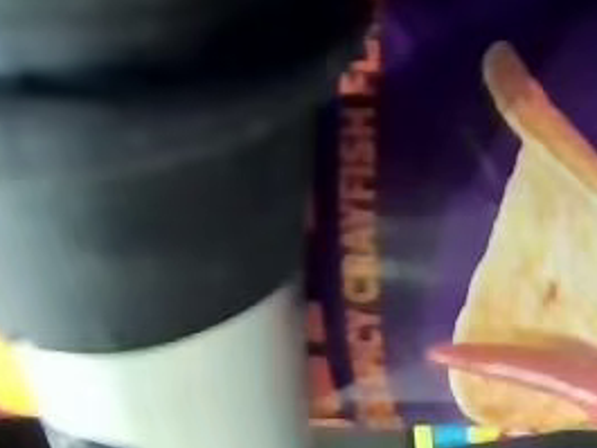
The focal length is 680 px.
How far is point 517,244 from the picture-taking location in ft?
0.23

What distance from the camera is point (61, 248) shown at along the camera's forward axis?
0.06 meters

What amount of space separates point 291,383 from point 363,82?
0.105ft

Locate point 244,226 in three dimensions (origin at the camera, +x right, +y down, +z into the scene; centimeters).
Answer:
(-0.4, 0.0, 6.0)

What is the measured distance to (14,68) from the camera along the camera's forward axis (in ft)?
0.17

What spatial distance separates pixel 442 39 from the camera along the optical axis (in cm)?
6.8

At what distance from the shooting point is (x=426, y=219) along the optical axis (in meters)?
0.07

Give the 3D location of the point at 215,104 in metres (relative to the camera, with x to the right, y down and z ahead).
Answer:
(-0.006, -0.009, 0.052)

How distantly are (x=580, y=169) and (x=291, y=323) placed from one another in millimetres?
34

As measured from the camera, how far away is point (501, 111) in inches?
2.66

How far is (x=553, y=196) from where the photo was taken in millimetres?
69

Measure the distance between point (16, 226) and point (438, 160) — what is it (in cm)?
3.9

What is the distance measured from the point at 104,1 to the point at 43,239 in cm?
2.0

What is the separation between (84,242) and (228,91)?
0.056ft

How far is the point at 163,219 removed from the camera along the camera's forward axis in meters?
0.06

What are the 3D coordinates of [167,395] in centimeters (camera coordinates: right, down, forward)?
(-1.1, 1.5, 6.6)

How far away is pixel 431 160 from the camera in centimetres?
7.0

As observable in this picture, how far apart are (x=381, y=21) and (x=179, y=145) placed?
0.03 metres
